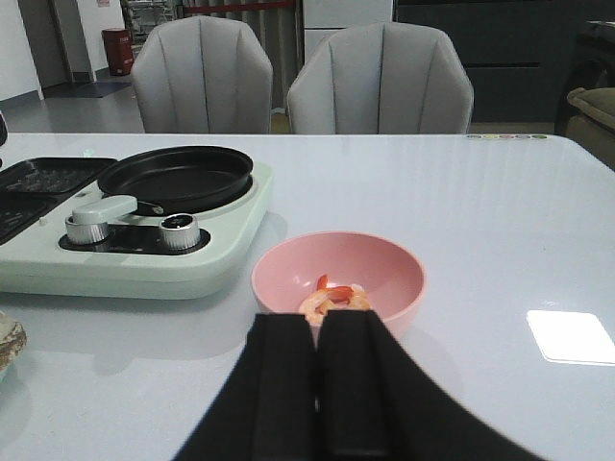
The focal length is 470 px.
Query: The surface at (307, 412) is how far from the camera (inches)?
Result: 3.2 inches
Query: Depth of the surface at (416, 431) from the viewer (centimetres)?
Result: 7.0 centimetres
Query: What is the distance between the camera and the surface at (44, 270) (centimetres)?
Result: 39.2 centimetres
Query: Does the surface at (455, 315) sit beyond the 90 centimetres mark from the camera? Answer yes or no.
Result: No
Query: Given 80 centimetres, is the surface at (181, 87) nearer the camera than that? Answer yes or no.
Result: No
